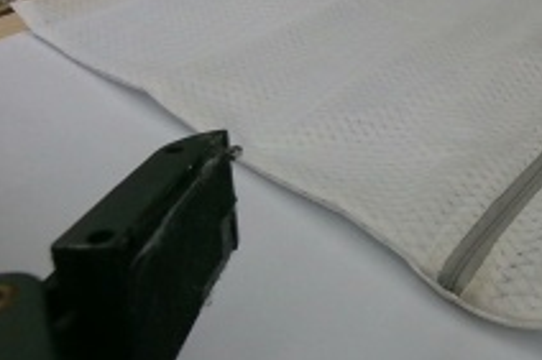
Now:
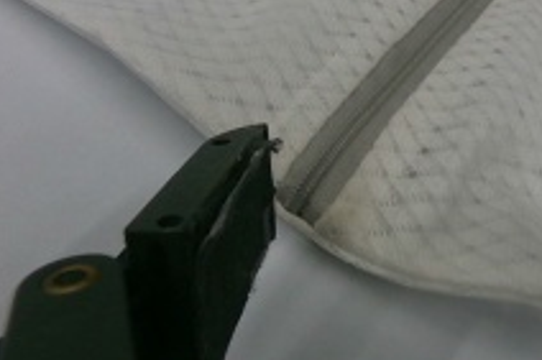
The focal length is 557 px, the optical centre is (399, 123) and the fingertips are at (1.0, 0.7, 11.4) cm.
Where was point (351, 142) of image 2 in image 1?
[476, 250]
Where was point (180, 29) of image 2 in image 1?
[375, 197]
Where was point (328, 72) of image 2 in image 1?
[460, 215]
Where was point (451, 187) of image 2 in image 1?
[537, 271]
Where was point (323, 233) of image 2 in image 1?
[465, 299]
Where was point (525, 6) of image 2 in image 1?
out of view
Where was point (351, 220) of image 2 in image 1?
[481, 291]
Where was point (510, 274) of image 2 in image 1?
out of view
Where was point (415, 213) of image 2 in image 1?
[517, 286]
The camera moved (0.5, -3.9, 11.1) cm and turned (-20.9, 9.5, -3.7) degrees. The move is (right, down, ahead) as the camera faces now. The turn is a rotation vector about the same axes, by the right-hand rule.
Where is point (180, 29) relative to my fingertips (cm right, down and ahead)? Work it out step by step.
Match in image 1: (375, 197)
Lens distortion: small
With the camera's turn undone = (375, 197) rotated by (20.9, -9.5, 3.7) degrees = (280, -15)
Disparity in x = 280 - 180 = 100 px
Pixels from centre = 280 - 399 = -119 px
Depth = (focal length * move right - pixels from centre * move ahead) / disparity = (557 * 0.5 - (-119) * 11.1) / 100 = (278.5 - (-1320.9)) / 100 = 1599.4 / 100 = 16.0 cm
Right of the camera = (x - centre x) * depth / focal length = (180 - 399) * 16.0 / 557 = -6.3 cm
Down from the camera = (y - centre y) * depth / focal length = (29 - 123) * 16.0 / 557 = -2.7 cm
From the fingertips = (right, down, depth) - fingertips = (-6.3, -2.7, 16.0) - (1.0, 0.7, 11.4) = (-7.3, -3.4, 4.6) cm
If I closed now, would that point be between the fingertips? no
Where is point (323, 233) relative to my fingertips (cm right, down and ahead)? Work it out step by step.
Match in image 1: (465, 299)
Lens distortion: small
With the camera's turn undone = (465, 299) rotated by (20.9, -9.5, 3.7) degrees = (366, 90)
Disparity in y = 90 - 233 = -143 px
Pixels from centre = 90 - 123 = -33 px
Depth = (focal length * move down - pixels from centre * move ahead) / disparity = (557 * (-3.9) - (-33) * 11.1) / (-143) = (-2172.3 - (-366.3)) / (-143) = -1806 / (-143) = 12.6 cm
Right of the camera = (x - centre x) * depth / focal length = (323 - 399) * 12.6 / 557 = -1.7 cm
Down from the camera = (y - centre y) * depth / focal length = (233 - 123) * 12.6 / 557 = 2.5 cm
From the fingertips = (right, down, depth) - fingertips = (-1.7, 2.5, 12.6) - (1.0, 0.7, 11.4) = (-2.7, 1.8, 1.2) cm
If I closed now, would that point be between the fingertips? no
